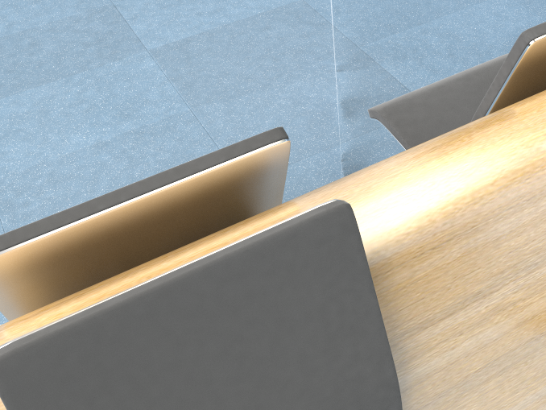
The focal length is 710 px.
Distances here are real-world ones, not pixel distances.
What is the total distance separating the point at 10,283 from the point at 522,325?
0.85 m

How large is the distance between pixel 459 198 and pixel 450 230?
2.1 inches

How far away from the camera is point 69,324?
88cm

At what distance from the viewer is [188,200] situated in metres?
1.11

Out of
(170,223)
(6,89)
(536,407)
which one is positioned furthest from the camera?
(6,89)

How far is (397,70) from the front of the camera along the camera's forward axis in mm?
2731

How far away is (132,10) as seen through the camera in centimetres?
329

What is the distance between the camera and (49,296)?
1.18 meters

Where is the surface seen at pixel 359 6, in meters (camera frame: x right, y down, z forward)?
(0.38, -0.87, 3.11)

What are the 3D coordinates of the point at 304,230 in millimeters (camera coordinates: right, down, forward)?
(42, 34, 954)

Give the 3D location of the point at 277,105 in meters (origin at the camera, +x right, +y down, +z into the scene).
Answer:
(0.02, -0.37, 2.65)

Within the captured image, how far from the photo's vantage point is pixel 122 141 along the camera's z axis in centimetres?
260

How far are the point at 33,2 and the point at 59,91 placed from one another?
0.83 m

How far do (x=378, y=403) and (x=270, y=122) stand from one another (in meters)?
1.61

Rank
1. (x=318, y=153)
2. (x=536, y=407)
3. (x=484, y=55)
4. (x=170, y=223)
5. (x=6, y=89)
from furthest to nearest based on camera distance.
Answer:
(x=6, y=89) → (x=484, y=55) → (x=318, y=153) → (x=536, y=407) → (x=170, y=223)

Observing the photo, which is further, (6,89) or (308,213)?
(6,89)

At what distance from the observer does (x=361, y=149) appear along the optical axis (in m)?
2.42

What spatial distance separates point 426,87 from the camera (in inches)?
77.6

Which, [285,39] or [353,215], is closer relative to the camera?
[353,215]

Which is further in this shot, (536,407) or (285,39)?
(285,39)

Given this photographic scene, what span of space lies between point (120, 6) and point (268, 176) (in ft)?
7.98

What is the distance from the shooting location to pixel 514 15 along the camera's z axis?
2.92 meters

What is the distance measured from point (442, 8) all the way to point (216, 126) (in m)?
1.17
